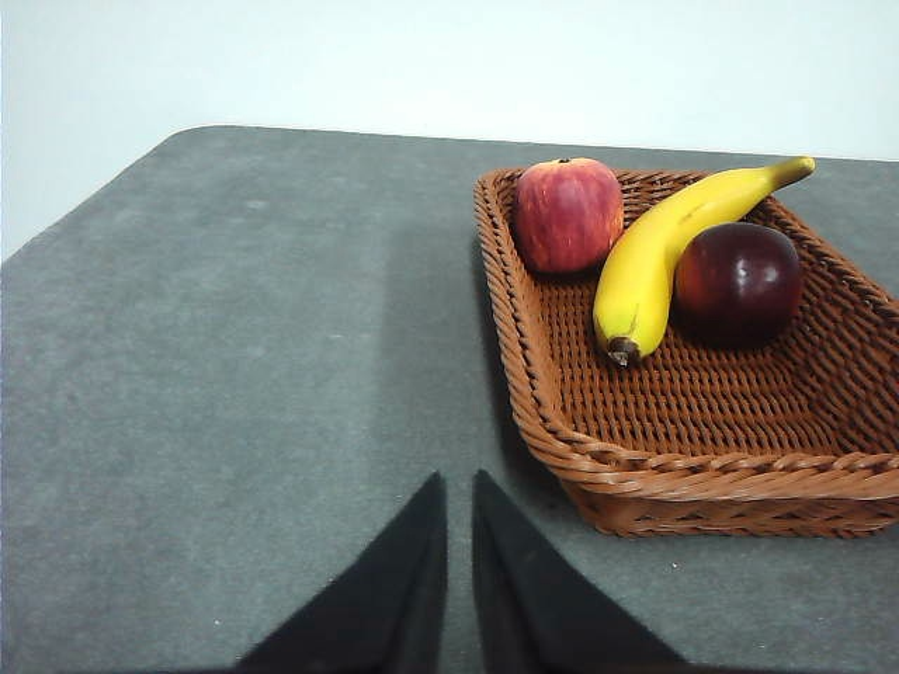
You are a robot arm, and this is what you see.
Prompt: For a two-finger grasp, how wide is the red apple? (in mm) No need to be exact. Return JSON.
Response: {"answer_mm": 65}

Prompt: Based on this photo, what's the distance between the red apple at [569, 212] and the dark purple-maroon fruit at [740, 281]? (in mm) No need to be exact. Return JSON.
Response: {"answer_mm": 100}

Prompt: Tell me how far into the scene the banana sits, measured from the camera. (in mm) No need to be exact. Return JSON.
Response: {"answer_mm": 354}

